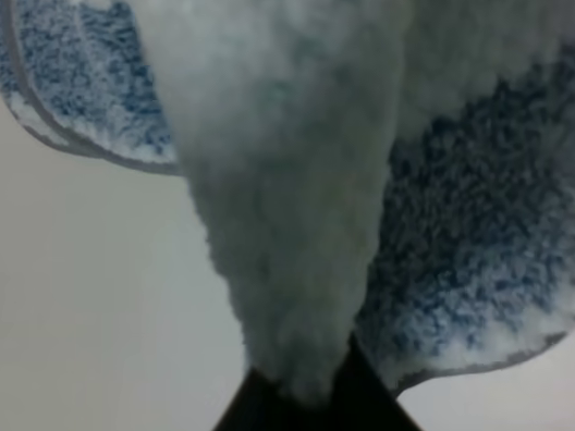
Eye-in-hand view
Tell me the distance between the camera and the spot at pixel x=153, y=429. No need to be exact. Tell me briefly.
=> Estimated at 28 cm.
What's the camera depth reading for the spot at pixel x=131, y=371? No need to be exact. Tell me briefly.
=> 27 cm from the camera.
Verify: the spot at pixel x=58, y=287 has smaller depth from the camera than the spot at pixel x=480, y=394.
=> no
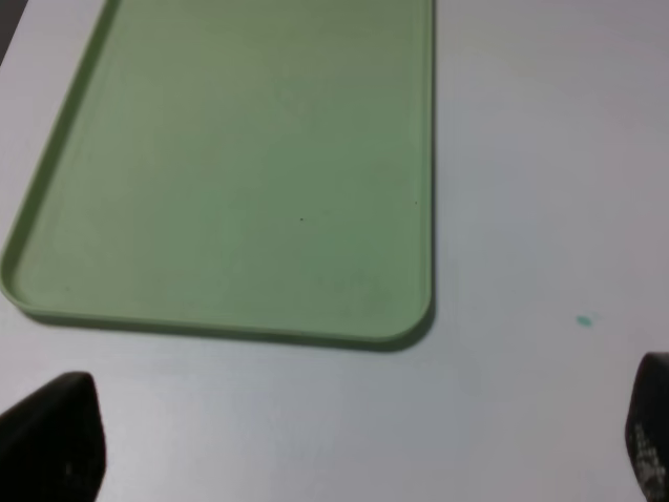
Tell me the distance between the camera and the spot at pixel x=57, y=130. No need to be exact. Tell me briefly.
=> Estimated at 45 cm.
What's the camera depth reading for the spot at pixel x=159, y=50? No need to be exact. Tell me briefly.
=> 50 cm from the camera.
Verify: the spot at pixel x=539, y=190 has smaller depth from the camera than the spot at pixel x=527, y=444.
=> no
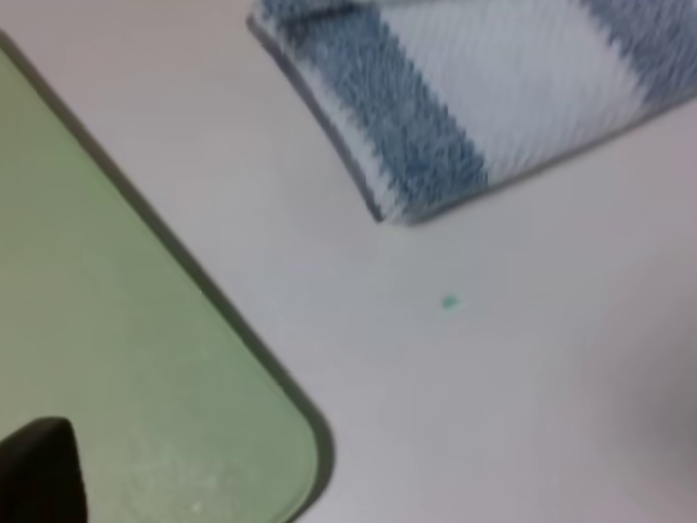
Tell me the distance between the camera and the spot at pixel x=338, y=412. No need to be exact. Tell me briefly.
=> Estimated at 42 cm.
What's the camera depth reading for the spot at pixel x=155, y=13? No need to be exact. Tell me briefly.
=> 48 cm from the camera.
